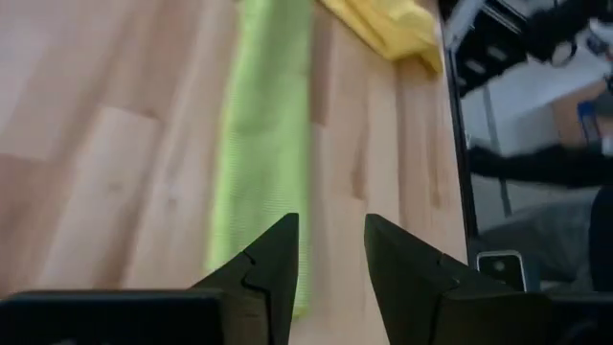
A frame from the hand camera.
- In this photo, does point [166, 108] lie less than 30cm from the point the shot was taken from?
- Yes
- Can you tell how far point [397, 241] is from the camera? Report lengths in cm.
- 8.3cm.
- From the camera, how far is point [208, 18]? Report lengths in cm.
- Roughly 26.8cm from the viewpoint.
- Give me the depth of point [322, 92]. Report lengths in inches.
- About 12.1in from the camera.
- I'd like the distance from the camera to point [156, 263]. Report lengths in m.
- Roughly 0.200m.
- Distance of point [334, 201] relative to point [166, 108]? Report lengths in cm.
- It comes to 15.5cm.
